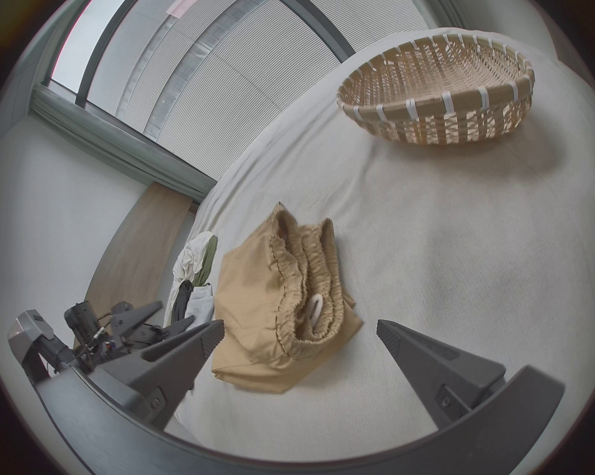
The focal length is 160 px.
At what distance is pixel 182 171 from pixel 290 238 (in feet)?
4.501

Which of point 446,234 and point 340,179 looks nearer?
point 446,234

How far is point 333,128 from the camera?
31.9 centimetres

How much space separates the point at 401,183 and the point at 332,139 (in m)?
0.205

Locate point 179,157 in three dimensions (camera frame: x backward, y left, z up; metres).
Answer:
(-1.091, 0.966, 0.654)

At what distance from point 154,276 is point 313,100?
1225 mm

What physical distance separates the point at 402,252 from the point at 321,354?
0.125m

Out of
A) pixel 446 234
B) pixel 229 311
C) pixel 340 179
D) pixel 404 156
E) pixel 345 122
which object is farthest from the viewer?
pixel 345 122

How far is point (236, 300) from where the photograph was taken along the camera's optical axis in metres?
0.223

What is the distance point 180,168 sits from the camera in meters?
1.065

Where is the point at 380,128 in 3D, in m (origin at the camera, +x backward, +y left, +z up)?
(-0.144, -0.088, 0.116)

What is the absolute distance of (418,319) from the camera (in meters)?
0.103

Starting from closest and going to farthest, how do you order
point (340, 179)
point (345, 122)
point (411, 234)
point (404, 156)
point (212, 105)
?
point (411, 234) → point (404, 156) → point (340, 179) → point (345, 122) → point (212, 105)

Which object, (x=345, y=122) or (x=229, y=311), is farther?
(x=345, y=122)

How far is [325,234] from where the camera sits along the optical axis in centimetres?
18.0

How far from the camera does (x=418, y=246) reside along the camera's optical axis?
12.5cm

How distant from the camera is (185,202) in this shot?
1214 mm

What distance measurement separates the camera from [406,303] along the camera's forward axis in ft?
0.378

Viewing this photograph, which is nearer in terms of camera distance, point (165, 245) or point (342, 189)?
point (342, 189)

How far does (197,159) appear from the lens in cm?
113.8

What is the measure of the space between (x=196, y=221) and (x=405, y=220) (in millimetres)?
1251

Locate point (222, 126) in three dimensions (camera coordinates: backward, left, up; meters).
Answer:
(-0.998, 0.548, 0.806)

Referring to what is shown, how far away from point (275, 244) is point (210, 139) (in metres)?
1.309
